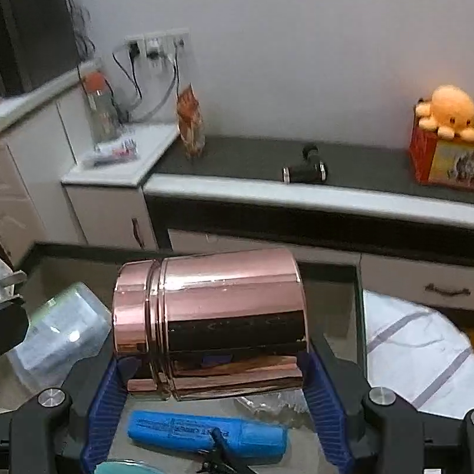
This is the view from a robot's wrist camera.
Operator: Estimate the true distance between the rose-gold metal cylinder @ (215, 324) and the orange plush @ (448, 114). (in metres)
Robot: Approximately 1.00 metres.
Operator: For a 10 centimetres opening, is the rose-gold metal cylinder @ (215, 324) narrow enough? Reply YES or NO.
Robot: YES
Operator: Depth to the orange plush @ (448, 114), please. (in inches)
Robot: Approximately 31 inches.
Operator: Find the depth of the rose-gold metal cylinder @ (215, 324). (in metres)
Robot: I'd say 0.10 metres.
